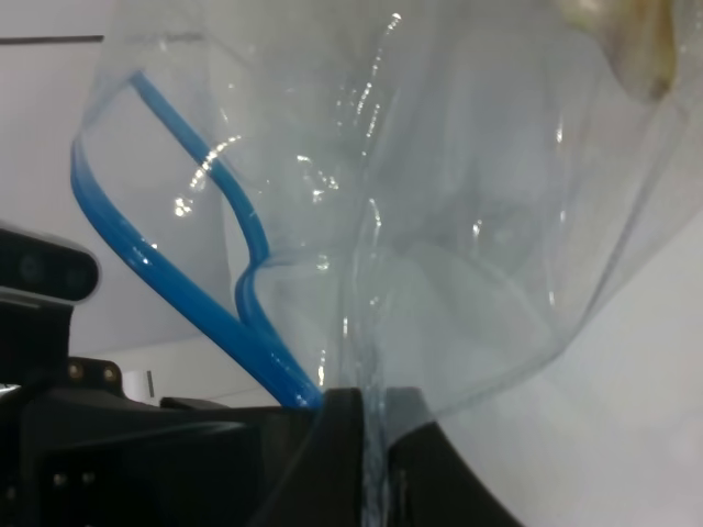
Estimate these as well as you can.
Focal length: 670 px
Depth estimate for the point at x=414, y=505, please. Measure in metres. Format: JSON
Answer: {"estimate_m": 0.083}
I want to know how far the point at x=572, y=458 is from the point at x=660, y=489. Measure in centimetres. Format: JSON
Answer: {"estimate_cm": 4.2}
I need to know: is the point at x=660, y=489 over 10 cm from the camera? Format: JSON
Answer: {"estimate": true}
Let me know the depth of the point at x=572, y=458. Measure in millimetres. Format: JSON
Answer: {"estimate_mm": 255}
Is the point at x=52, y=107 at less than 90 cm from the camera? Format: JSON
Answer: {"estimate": true}
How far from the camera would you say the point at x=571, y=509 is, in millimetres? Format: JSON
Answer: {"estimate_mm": 260}
